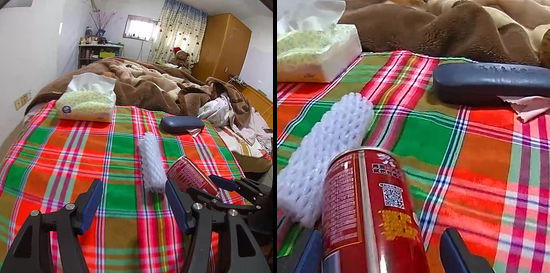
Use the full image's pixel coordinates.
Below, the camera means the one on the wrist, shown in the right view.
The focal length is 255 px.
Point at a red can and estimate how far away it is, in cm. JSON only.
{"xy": [374, 227], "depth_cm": 10.6}
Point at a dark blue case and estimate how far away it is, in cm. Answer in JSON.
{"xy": [501, 83], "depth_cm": 20.7}
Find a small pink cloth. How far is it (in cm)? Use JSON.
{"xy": [532, 106], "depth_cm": 20.4}
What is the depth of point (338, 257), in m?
0.101
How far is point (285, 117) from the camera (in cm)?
26.1
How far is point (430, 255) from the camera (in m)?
0.142
